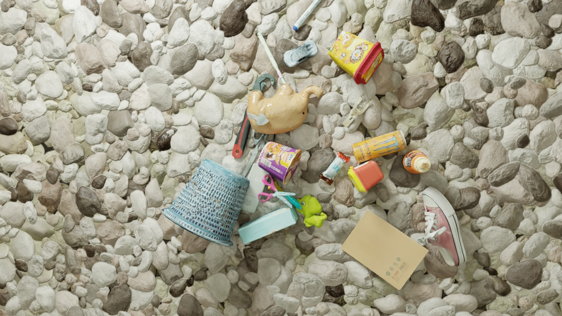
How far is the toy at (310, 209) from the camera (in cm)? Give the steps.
Edges: (303, 196), (320, 227)
Real span ≈ 10.5 cm
Span in the image = sqrt((320 - 303)^2 + (227 - 196)^2) = 35 px
Focal length ≈ 400 px
Depth = focal length * real span / span in the image = 400 * 10.5 / 35 = 120.0 cm
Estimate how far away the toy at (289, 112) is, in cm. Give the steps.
Edges: (246, 112), (322, 95)
Real span ≈ 22.5 cm
Span in the image = sqrt((322 - 246)^2 + (112 - 95)^2) = 78 px
Depth = focal length * real span / span in the image = 400 * 22.5 / 78 = 115.4 cm
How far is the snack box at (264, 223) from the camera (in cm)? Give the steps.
Edges: (239, 236), (296, 212)
Real span ≈ 18.3 cm
Span in the image = sqrt((296 - 239)^2 + (236 - 212)^2) = 62 px
Depth = focal length * real span / span in the image = 400 * 18.3 / 62 = 118.1 cm
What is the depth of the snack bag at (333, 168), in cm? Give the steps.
Edges: (344, 154), (324, 181)
Real span ≈ 9.8 cm
Span in the image = sqrt((344 - 324)^2 + (181 - 154)^2) = 34 px
Depth = focal length * real span / span in the image = 400 * 9.8 / 34 = 115.3 cm
